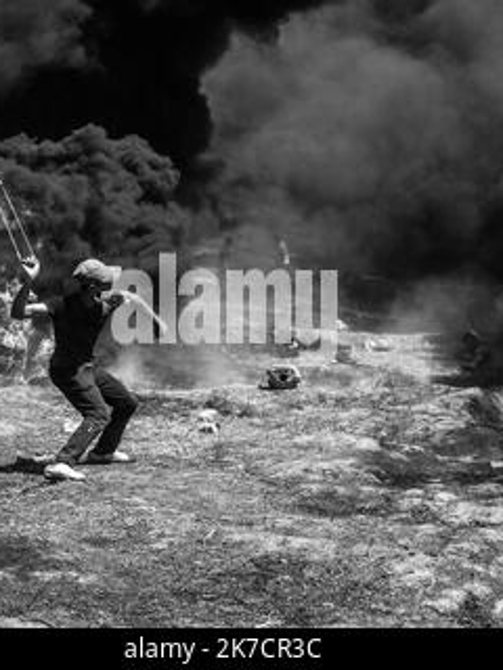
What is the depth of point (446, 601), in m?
5.71
